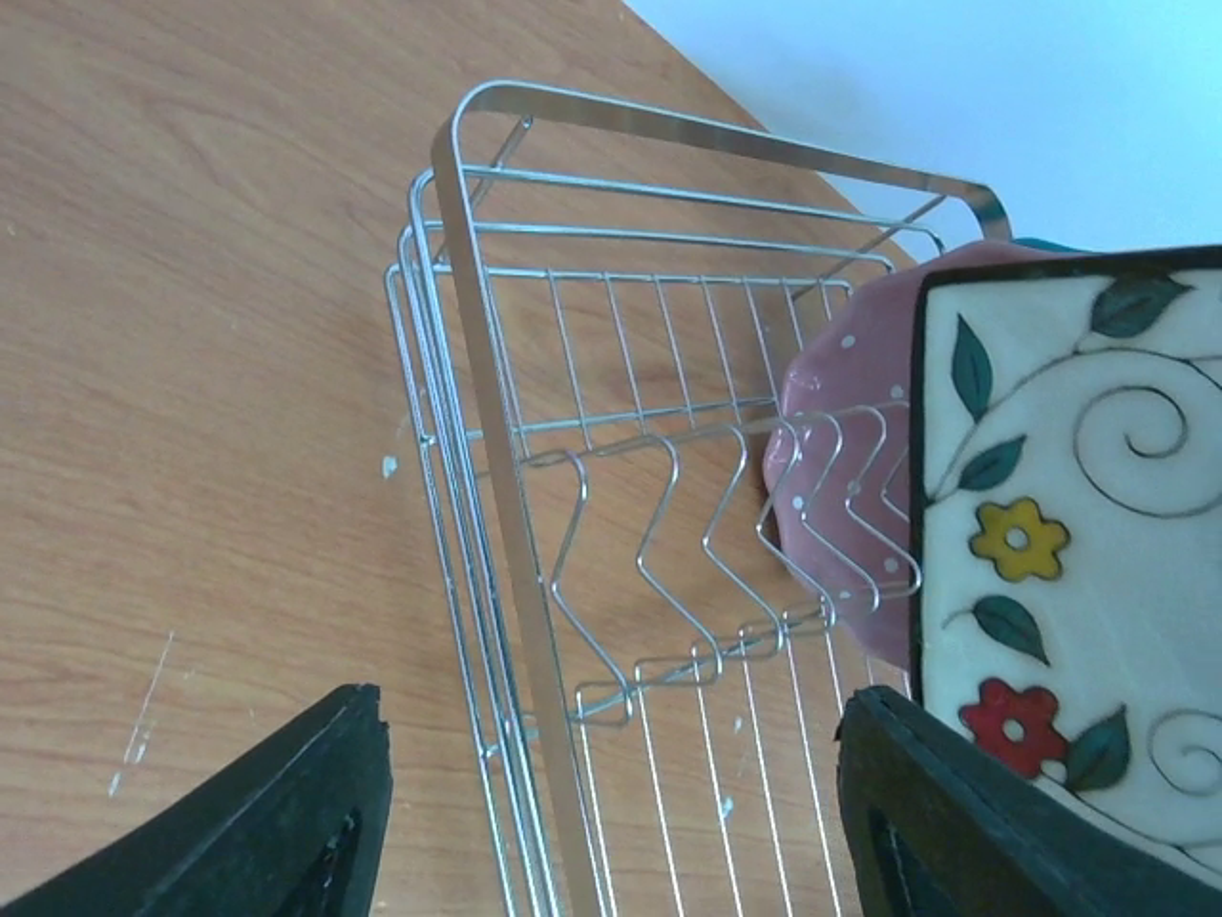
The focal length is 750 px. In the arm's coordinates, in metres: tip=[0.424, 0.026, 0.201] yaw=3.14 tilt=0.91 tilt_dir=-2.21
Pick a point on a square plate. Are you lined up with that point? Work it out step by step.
Square plate: at (1066, 377)
Going straight down, the gripper lands at: (265, 685)
Error right in the picture ≈ 0.206 m
Error up in the picture ≈ 0.100 m
Picture right, in the arm's axes = (cos(yaw), sin(yaw)) = (cos(3.14), sin(3.14)) = (-1.000, 0.002)
Picture up, in the arm's axes = (-sin(yaw), cos(yaw)) = (-0.002, -1.000)
Move = error right × picture right + error up × picture up = 0.206 × (-1.000, 0.002) + 0.100 × (-0.002, -1.000) = (-0.206, -0.100) m
Goal = tip + move = (0.424, 0.026) + (-0.206, -0.100) = (0.218, -0.074) m
Distance to move = √((-0.206)² + (-0.100)²) = 0.229 m
Lined up (within 0.02 m)? 0.229 ≥ 0.02, so no
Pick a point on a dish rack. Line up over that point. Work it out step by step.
Dish rack: at (659, 679)
Going straight down, the gripper lands at: (265, 685)
Error right in the picture ≈ 0.165 m
Error up in the picture ≈ -0.001 m
Picture right, in the arm's axes = (cos(yaw), sin(yaw)) = (cos(3.14), sin(3.14)) = (-1.000, 0.002)
Picture up, in the arm's axes = (-sin(yaw), cos(yaw)) = (-0.002, -1.000)
Move = error right × picture right + error up × picture up = 0.165 × (-1.000, 0.002) + (-0.001) × (-0.002, -1.000) = (-0.165, 0.001) m
Goal = tip + move = (0.424, 0.026) + (-0.165, 0.001) = (0.259, 0.027) m
Distance to move = √((-0.165)² + 0.001²) = 0.165 m
Already lined up (within 0.02 m)? 0.165 ≥ 0.02, so no
